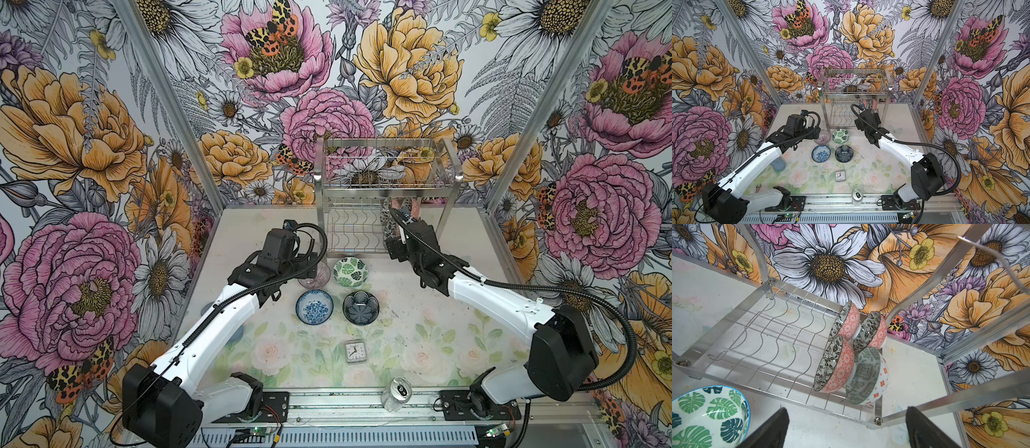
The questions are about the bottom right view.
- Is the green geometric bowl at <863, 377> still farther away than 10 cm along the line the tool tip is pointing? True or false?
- True
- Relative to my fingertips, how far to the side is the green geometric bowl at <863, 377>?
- 4.4 cm right to line up with the green geometric bowl at <863, 377>.
